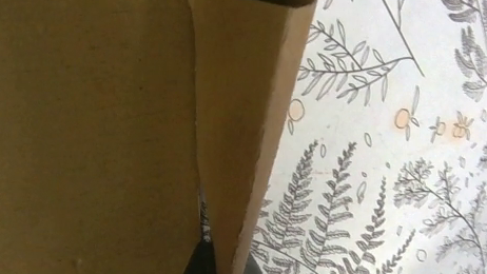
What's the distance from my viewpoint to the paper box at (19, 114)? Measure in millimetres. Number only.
109

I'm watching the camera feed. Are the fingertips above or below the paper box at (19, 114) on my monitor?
below

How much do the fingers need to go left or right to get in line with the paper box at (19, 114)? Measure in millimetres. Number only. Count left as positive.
50

